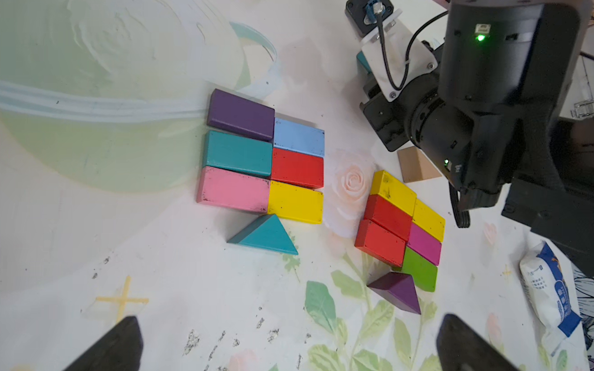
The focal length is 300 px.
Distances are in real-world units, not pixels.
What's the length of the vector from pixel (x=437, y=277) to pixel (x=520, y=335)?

~9.2in

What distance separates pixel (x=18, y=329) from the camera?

~7.5in

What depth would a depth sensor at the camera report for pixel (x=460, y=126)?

~9.1in

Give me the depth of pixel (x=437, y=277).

~14.9in

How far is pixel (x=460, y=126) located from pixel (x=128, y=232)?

~10.3in

